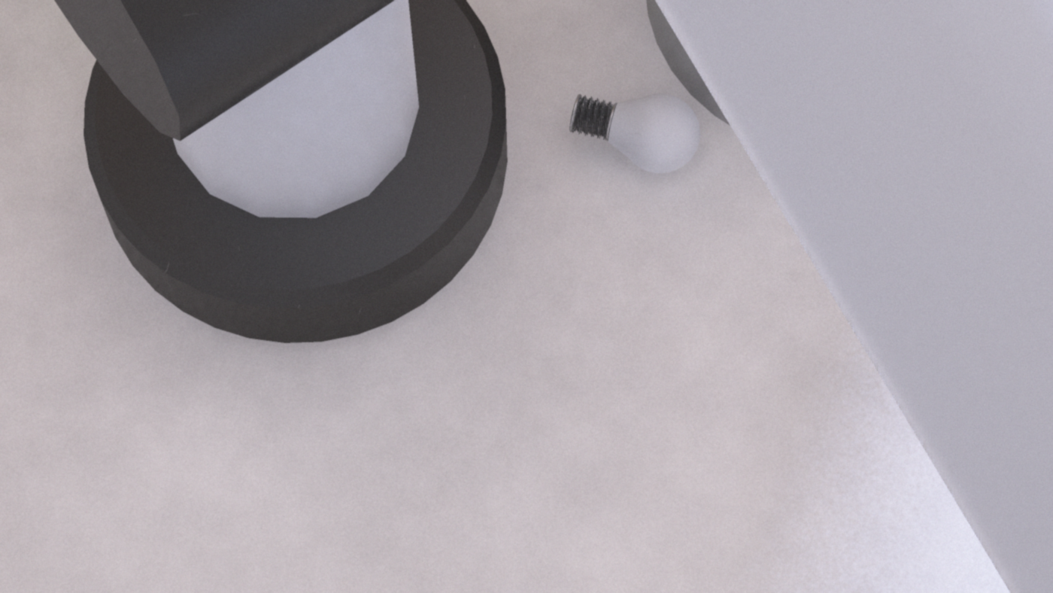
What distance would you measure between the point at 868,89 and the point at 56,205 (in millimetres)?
542

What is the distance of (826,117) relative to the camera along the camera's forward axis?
24.7cm

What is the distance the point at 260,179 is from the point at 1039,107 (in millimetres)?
474

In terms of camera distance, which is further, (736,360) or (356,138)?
(736,360)

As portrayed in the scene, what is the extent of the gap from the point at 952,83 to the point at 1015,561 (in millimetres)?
51

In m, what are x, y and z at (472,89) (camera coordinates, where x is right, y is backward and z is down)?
(-0.015, -0.730, -0.059)

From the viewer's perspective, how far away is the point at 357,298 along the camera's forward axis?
2.334 feet

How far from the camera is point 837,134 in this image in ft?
0.809

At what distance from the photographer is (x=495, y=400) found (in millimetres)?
732

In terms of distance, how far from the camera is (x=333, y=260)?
71.1 centimetres

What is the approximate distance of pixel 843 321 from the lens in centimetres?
74.1

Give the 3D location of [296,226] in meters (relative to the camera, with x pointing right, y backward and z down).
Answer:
(-0.064, -0.715, -0.020)

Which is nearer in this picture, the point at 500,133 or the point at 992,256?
the point at 992,256

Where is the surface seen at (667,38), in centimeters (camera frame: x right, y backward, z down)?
(4.2, -76.0, -7.7)

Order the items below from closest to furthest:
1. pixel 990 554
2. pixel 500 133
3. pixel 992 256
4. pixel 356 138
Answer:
pixel 992 256 → pixel 990 554 → pixel 356 138 → pixel 500 133

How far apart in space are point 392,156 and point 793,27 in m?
0.474

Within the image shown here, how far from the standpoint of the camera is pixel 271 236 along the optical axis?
2.341 ft

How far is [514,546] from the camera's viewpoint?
2.349ft

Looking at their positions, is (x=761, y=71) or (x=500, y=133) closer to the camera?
(x=761, y=71)

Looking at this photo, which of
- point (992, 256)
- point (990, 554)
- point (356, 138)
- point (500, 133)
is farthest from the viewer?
point (500, 133)

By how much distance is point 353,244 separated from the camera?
2.338ft

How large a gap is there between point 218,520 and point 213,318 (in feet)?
0.189

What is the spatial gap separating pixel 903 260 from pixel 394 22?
42.0cm
